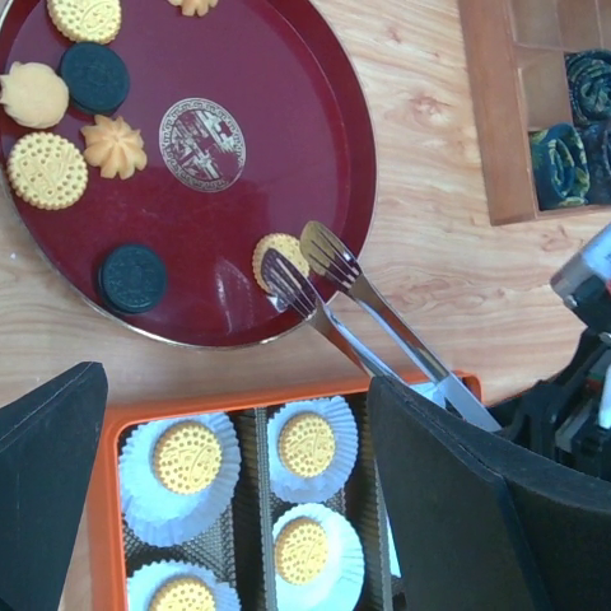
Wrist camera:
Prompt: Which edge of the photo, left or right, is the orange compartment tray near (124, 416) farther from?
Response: right

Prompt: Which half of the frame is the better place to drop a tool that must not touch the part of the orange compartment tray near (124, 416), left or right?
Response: right

